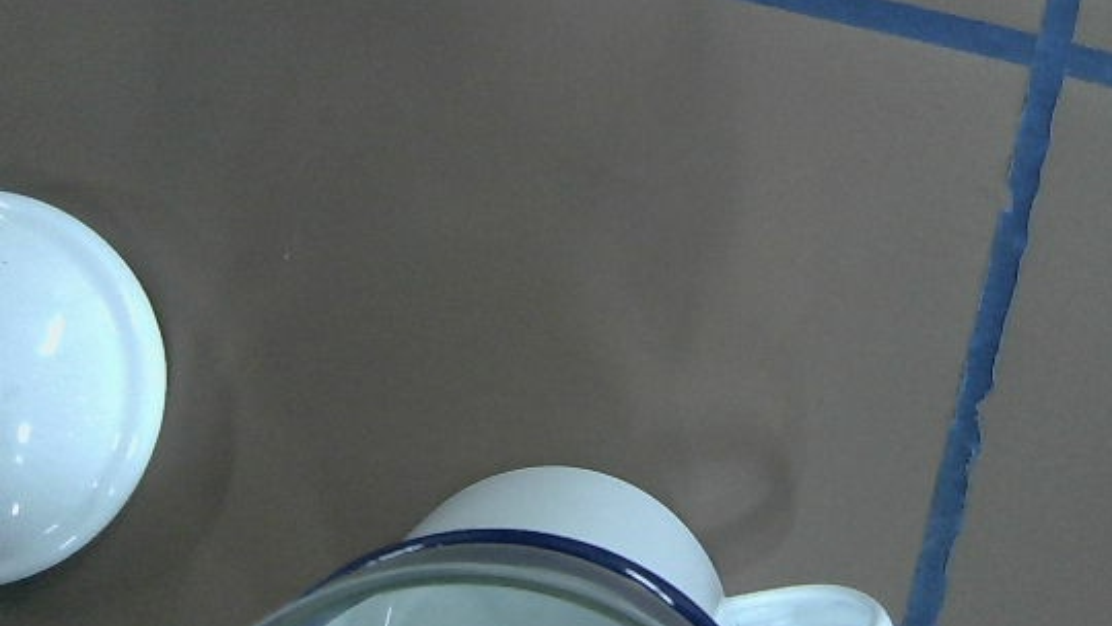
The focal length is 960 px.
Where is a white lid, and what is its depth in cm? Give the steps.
Pixel: (79, 332)
Endpoints: (82, 223), (82, 546)
Span in pixels = 546 − 223 = 323 px
True span ≈ 8.8 cm
Distance from the camera = focal length × true span / span in pixels = 960 × 8.8 / 323 = 26.2 cm
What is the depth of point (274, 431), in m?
0.27
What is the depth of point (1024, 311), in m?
0.27
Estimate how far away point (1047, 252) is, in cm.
26.8
